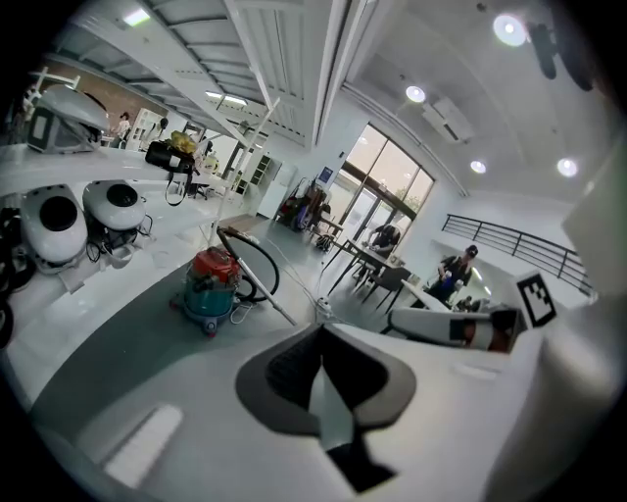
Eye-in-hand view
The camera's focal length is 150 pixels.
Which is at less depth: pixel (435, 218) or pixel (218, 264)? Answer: pixel (218, 264)
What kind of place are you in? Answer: You are in a bright indoor workshop or lab with white walls and large windows.
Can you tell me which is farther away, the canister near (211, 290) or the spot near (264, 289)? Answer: spot near (264, 289)
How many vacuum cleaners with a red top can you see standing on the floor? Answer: One
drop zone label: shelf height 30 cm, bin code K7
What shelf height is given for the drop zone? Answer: 30 cm
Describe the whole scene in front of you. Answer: A wide fisheye view shows a bright, high-ceilinged workspace with your dark gripper fingers in the foreground. White rounded devices with dark round parts sit on the left, and a red and teal machine with a black hose stands near the middle. Farther back there are tables, chairs, a few people, tall windows and a dark railing.
